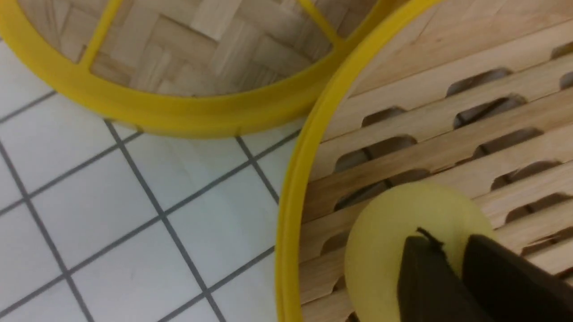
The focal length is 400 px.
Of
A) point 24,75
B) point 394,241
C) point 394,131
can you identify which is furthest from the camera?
point 24,75

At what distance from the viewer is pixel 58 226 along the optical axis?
0.189 meters

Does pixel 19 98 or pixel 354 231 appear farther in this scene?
pixel 19 98

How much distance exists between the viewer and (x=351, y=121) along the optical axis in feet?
0.518

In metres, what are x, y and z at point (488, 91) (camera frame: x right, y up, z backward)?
(0.084, 0.032, -0.172)

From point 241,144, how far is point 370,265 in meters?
0.098

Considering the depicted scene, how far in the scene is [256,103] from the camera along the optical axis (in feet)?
0.606

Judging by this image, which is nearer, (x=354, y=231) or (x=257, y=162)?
(x=354, y=231)

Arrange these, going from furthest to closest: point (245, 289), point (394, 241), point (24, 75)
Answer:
point (24, 75)
point (245, 289)
point (394, 241)

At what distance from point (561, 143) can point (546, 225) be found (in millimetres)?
36

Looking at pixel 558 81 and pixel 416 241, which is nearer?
pixel 416 241

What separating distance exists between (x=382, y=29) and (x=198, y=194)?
0.362 ft

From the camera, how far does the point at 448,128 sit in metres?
0.165

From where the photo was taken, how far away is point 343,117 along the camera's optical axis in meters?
0.158

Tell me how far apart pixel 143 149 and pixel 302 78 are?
0.278 feet

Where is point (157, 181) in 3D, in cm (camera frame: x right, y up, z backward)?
(-6.3, -0.8, -19.5)

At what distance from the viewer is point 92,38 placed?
186 mm

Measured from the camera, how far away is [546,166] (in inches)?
6.55

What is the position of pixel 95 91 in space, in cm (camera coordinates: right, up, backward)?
(-8.8, 3.4, -18.4)

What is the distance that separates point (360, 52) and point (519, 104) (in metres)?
0.079

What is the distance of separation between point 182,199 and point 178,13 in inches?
3.38

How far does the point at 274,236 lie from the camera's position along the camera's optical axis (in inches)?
7.49

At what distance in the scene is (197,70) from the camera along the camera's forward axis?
0.607 feet
